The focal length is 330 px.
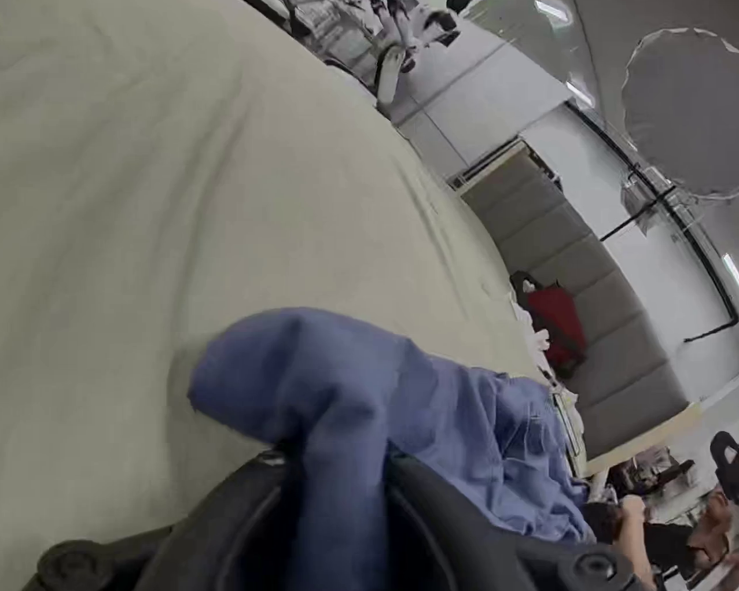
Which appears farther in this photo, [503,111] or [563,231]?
[503,111]

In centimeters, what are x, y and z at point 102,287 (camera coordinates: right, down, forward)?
(-8.1, -0.3, 7.8)

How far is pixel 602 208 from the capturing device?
554.2 centimetres

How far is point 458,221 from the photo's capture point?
30.83 inches

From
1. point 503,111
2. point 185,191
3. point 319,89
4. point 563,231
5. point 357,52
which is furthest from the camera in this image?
point 357,52

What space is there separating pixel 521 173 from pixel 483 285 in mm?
861

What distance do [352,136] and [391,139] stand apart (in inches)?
13.88

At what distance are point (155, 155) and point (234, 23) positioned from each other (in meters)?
0.430

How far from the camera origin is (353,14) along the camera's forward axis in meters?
2.841

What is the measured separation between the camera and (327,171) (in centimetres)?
27.8

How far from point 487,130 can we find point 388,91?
0.986 meters

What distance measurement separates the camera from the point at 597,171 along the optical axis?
18.648 feet

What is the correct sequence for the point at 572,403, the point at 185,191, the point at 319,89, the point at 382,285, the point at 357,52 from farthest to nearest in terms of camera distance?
the point at 357,52 → the point at 572,403 → the point at 319,89 → the point at 382,285 → the point at 185,191

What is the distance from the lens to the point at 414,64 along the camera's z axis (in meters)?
2.218

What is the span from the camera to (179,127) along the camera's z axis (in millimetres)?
143

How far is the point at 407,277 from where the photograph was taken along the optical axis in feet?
0.955

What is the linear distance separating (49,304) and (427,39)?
264.5 cm

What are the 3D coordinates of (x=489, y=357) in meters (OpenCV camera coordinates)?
(0.148, 0.076, 0.385)

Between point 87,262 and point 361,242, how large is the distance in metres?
0.195

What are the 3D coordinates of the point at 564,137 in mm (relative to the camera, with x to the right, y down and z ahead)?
(4552, -3581, 6198)

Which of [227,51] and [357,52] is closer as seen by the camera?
[227,51]

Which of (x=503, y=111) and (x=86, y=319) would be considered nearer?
(x=86, y=319)

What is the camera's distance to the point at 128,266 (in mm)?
88
